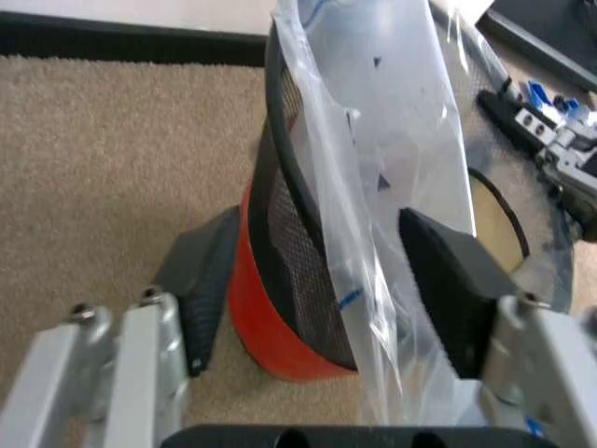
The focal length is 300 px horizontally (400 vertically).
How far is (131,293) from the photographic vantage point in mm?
380

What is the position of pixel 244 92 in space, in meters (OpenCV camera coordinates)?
(-0.089, -0.175, 0.529)

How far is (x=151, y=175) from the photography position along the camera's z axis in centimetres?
43.1

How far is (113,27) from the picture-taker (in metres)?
0.42

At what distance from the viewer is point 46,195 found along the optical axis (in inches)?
14.63

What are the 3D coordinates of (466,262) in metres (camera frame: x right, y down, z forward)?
(0.056, 0.009, 0.099)

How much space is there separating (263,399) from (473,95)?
0.36m

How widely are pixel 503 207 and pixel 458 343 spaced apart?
0.660 feet

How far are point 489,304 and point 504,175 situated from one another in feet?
0.70

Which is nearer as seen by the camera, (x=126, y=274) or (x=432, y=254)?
(x=432, y=254)

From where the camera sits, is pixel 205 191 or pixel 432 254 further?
pixel 205 191

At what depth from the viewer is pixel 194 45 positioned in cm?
47.9

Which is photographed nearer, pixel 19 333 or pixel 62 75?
pixel 19 333

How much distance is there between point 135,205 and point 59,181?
90mm

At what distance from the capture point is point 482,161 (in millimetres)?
266

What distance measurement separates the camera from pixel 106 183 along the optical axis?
1.326 feet

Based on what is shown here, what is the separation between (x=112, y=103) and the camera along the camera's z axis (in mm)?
435

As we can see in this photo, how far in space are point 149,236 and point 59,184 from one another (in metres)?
0.12

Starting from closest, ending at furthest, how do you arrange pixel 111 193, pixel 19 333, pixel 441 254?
pixel 441 254, pixel 19 333, pixel 111 193

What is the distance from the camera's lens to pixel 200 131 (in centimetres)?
48.0

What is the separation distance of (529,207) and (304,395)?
12.57 inches

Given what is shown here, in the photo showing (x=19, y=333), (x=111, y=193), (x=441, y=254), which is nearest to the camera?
(x=441, y=254)

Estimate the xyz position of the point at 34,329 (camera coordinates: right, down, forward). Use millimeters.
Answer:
(-289, 84, 333)
